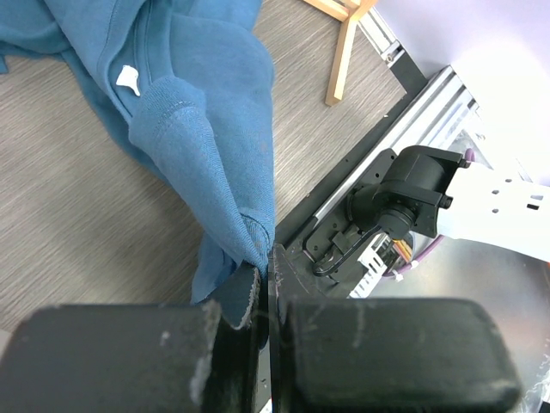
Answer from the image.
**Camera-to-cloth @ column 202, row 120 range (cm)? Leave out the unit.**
15.7

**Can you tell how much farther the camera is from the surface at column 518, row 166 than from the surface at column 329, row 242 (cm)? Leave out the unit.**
17.4

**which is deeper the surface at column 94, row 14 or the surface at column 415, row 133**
surface at column 415, row 133

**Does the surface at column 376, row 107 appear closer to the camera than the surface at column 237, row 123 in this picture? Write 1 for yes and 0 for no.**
0

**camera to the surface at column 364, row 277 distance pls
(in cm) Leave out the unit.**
44.8

